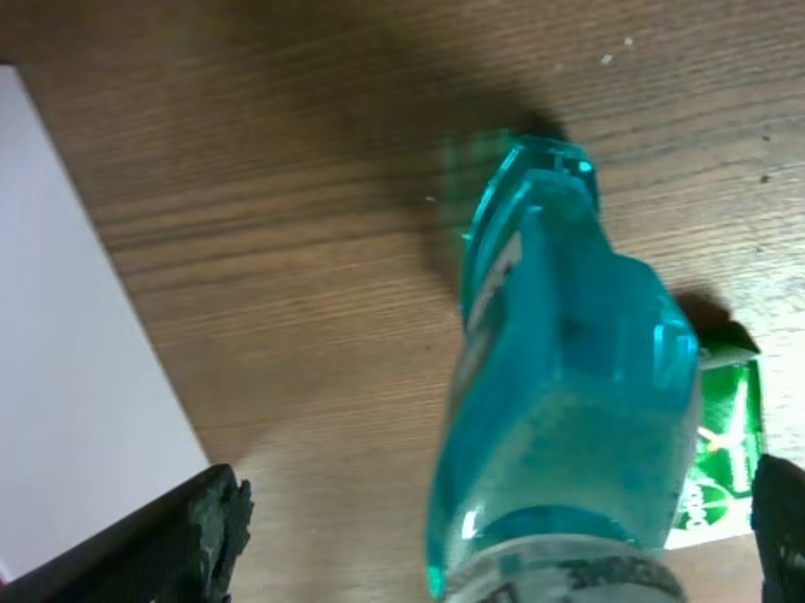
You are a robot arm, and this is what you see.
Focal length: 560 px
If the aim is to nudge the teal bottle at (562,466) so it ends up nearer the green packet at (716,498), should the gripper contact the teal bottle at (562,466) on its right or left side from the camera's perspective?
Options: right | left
left
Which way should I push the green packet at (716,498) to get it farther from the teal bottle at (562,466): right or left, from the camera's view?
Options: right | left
right
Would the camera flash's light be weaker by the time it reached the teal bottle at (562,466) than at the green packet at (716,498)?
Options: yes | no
no
